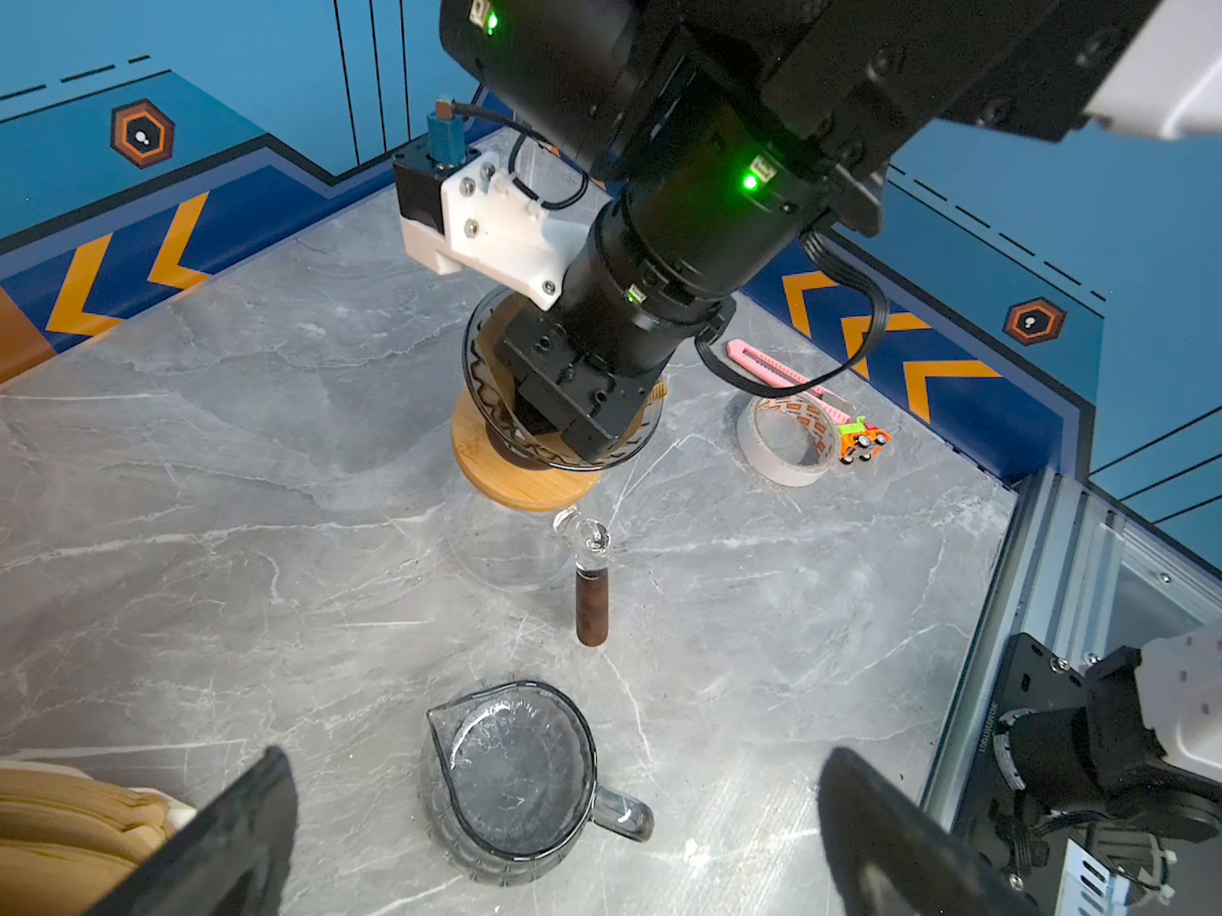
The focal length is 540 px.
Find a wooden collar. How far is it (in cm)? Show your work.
Position in the image: (518, 485)
Endpoints: (451, 429), (574, 503)
Size in the image = √((574 − 451)² + (503 − 429)²) = 144 px
Real size ≈ 8.4 cm
Distance = focal length × real size / size in the image = 540 × 8.4 / 144 = 31.5 cm
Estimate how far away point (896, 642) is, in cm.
45.3
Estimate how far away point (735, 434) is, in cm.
52.4
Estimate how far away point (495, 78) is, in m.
0.166
